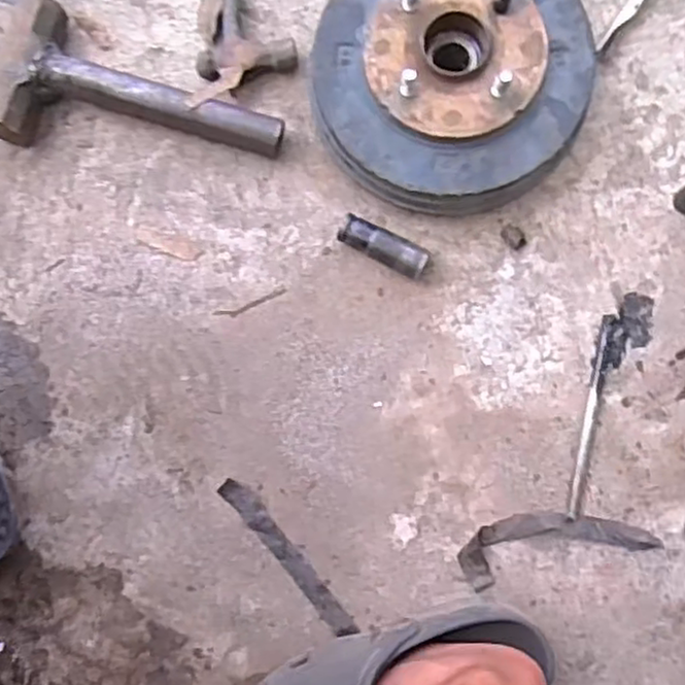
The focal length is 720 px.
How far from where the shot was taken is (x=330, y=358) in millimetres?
617

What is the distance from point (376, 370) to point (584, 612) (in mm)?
259

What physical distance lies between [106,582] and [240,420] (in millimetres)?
178

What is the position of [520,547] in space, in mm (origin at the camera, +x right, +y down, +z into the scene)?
(147, 169, 598)

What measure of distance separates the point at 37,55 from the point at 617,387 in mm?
562

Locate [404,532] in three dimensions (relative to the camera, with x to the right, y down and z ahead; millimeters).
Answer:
(52, 159, 604)

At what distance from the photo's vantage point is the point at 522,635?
0.553 m

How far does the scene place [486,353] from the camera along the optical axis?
0.616 meters

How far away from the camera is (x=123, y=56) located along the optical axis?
0.646m

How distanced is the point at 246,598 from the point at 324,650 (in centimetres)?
7.9

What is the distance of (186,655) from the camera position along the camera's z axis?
59.9 centimetres

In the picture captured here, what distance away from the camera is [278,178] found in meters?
0.634

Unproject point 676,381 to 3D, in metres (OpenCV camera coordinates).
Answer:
(0.276, 0.032, 0.605)

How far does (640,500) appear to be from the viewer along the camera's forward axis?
60.0 centimetres

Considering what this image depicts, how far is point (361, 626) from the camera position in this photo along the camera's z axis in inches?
23.33

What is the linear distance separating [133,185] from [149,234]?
0.046 metres

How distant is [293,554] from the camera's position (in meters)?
0.604

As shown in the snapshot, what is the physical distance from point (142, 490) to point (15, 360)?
16.3 cm
